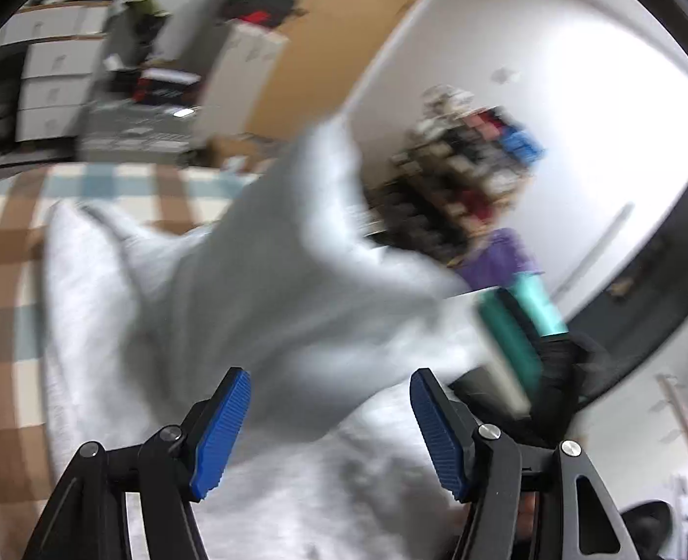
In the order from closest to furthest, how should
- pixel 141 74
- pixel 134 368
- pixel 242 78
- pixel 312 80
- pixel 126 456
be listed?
pixel 126 456
pixel 134 368
pixel 141 74
pixel 242 78
pixel 312 80

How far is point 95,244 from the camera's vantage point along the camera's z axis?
21.4cm

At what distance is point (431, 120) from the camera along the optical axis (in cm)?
130.0

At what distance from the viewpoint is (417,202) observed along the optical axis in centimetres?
151.7

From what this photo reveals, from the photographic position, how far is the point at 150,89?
28.50 inches

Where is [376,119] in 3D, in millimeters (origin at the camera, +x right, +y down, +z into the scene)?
(232, -1096, 1866)

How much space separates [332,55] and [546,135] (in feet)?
4.49

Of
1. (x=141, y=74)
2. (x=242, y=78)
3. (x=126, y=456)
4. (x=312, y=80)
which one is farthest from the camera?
(x=312, y=80)

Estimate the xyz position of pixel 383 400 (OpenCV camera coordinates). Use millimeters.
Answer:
(41, 122, 293)

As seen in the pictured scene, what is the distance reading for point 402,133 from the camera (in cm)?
174.3

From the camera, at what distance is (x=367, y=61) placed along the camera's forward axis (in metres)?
1.74

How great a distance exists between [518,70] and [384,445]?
1.87m

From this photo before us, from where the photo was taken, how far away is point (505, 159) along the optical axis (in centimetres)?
114.0

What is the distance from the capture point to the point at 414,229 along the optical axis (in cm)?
145.3

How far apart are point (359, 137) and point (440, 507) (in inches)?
83.90

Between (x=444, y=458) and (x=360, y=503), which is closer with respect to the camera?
(x=444, y=458)

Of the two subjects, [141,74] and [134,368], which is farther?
[141,74]

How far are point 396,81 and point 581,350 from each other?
209.9 centimetres

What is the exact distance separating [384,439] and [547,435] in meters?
0.15

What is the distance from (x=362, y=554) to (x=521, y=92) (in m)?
1.86

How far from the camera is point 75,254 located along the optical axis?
190mm

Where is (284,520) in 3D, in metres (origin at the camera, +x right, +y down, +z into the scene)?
(-0.039, 0.164, 0.157)

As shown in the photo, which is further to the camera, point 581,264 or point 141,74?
point 581,264
